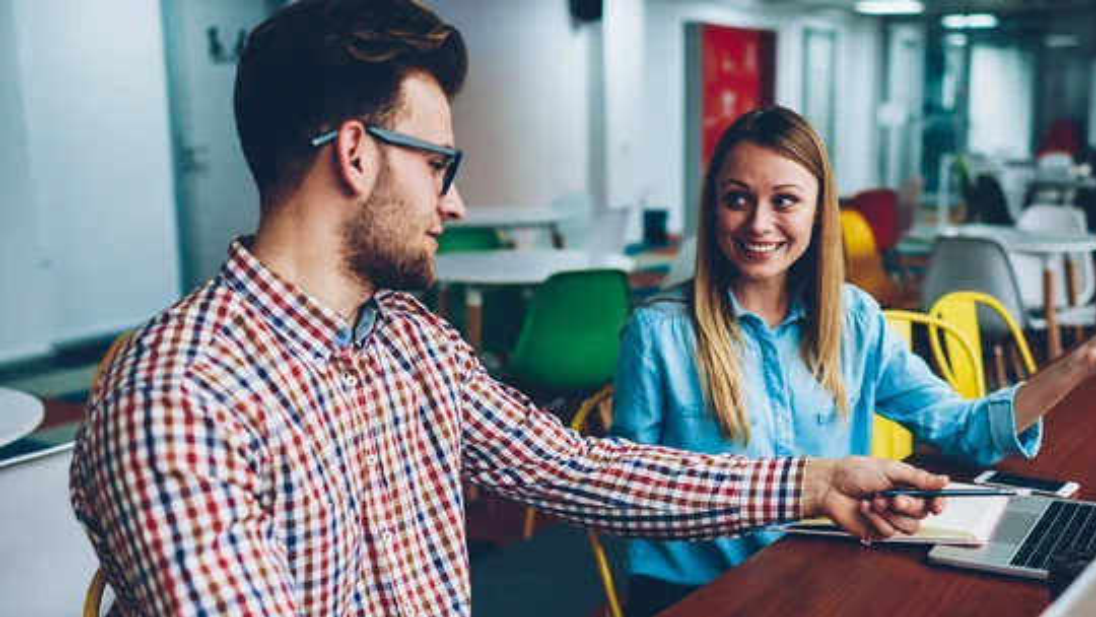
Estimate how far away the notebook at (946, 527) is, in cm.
150.3
